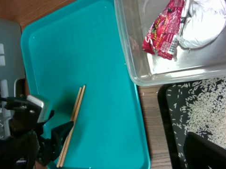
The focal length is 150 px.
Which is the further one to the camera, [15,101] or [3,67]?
[3,67]

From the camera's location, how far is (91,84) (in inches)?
14.24

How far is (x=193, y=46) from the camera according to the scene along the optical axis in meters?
0.25

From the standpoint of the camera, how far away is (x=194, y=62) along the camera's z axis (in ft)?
0.90

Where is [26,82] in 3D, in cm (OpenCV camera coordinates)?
(-25.8, -0.6, 44.8)

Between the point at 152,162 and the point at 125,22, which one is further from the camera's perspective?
the point at 152,162

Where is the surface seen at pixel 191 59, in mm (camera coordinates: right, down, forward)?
(140, -44, 275)

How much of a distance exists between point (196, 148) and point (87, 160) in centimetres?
35.8

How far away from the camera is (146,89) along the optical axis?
1.018ft

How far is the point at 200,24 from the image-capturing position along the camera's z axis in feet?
0.75

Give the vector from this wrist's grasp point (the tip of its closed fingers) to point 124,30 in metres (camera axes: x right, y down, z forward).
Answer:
(0.018, -0.112, 0.121)

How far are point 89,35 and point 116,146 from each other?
0.26 m

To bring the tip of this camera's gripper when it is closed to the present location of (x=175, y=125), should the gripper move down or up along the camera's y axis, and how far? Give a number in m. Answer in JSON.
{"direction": "down", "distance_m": 0.043}

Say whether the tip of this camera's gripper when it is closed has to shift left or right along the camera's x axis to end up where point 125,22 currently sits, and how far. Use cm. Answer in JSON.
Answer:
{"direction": "right", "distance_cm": 2.0}

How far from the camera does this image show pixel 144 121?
0.32 metres

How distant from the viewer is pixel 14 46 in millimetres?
423

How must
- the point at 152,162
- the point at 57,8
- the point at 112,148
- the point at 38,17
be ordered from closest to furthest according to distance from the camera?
the point at 152,162, the point at 112,148, the point at 57,8, the point at 38,17

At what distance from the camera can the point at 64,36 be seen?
1.251ft

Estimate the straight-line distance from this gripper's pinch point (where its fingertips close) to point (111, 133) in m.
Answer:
0.27

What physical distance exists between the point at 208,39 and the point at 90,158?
1.167 ft

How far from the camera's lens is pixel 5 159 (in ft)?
0.22

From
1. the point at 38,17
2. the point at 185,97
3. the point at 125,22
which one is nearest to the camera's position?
the point at 125,22

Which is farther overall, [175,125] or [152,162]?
[152,162]

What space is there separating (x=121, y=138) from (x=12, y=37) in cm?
40.1

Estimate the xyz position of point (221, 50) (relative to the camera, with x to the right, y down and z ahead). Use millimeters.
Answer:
(181, -56, 256)

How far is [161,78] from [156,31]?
0.274 ft

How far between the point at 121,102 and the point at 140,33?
0.484 ft
